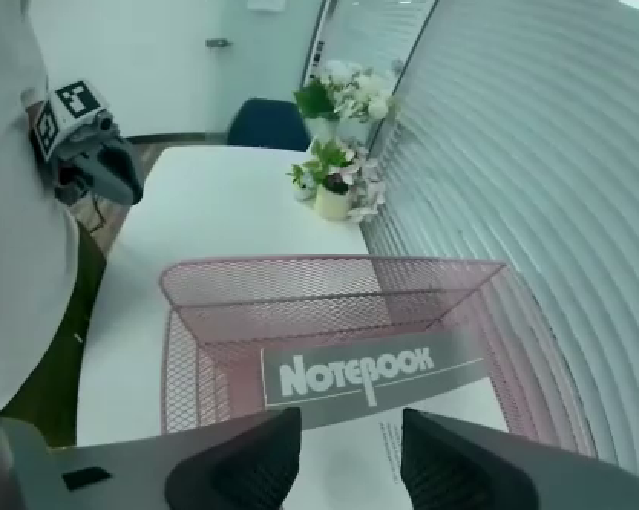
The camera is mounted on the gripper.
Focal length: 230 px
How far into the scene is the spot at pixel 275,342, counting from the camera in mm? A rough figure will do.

Around 234 mm.

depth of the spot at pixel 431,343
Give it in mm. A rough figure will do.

Around 174 mm.

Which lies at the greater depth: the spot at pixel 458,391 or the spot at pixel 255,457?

The spot at pixel 458,391.

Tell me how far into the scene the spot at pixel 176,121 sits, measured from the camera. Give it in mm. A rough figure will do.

Around 2375 mm.

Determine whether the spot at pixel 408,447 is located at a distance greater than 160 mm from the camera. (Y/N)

N.

